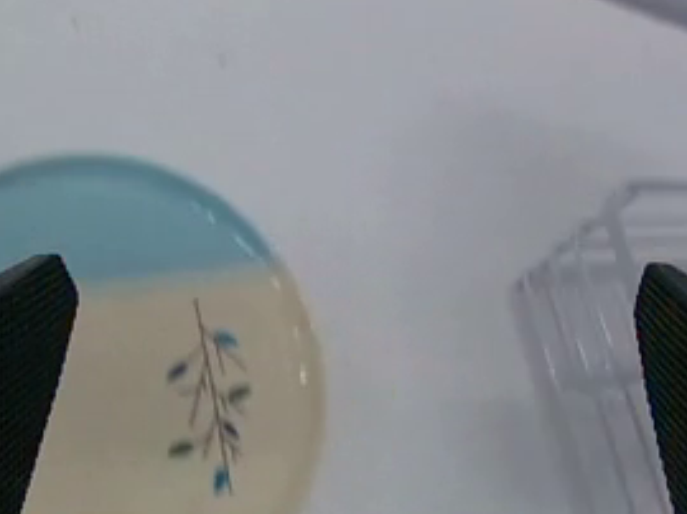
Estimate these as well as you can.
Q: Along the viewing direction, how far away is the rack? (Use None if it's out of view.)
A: Around 0.625 m
